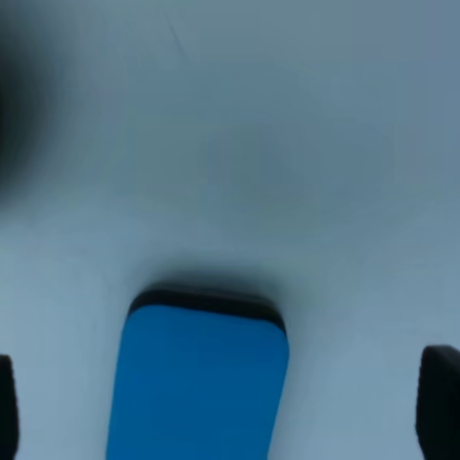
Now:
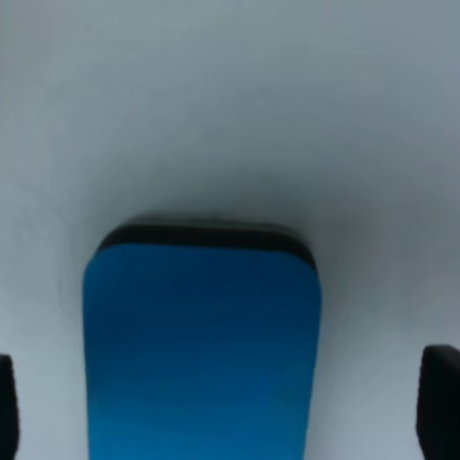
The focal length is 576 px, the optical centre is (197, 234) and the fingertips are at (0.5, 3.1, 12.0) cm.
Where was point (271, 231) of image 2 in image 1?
[257, 302]
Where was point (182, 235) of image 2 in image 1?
[193, 300]
